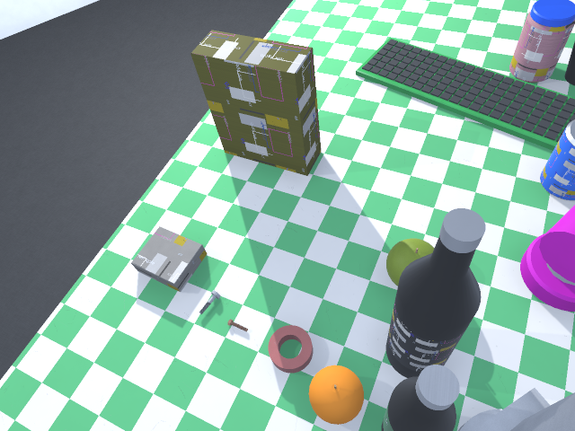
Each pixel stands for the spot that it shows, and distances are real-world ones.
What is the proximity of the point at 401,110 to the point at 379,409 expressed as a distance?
534 mm

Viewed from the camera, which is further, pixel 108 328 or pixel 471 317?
pixel 108 328

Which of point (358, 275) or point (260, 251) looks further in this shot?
point (260, 251)

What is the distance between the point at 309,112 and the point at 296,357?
14.33 inches

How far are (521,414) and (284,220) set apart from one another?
0.42m

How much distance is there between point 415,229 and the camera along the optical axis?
2.211ft

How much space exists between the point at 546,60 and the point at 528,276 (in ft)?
1.41

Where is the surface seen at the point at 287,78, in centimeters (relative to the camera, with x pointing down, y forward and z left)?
(-18.8, 59.7, -0.1)

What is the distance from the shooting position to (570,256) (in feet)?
1.67

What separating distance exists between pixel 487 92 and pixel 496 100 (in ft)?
0.08

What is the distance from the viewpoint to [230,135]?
763 millimetres

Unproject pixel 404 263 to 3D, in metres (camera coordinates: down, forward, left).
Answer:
(0.063, 0.574, -0.155)

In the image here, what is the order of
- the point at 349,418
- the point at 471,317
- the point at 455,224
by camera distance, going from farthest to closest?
the point at 349,418, the point at 471,317, the point at 455,224

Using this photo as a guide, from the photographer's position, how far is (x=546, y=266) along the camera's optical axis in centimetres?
57.8

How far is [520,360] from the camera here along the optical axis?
548mm

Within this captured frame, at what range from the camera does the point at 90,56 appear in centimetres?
215.6

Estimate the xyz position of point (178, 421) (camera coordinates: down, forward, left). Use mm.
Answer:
(263, 555, 139)

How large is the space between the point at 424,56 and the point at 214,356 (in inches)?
27.66

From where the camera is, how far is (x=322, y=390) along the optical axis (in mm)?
501

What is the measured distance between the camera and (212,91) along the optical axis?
689 mm

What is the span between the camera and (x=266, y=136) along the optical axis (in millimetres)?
720

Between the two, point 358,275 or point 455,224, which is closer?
point 455,224

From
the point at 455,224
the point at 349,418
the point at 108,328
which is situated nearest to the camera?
the point at 455,224
